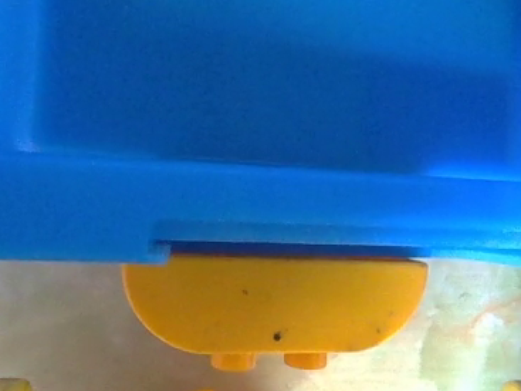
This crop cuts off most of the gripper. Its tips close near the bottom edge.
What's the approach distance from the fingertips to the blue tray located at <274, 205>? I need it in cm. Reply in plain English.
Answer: 0.6 centimeters ahead.
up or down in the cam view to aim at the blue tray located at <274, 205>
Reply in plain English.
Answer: Up, in the camera frame.
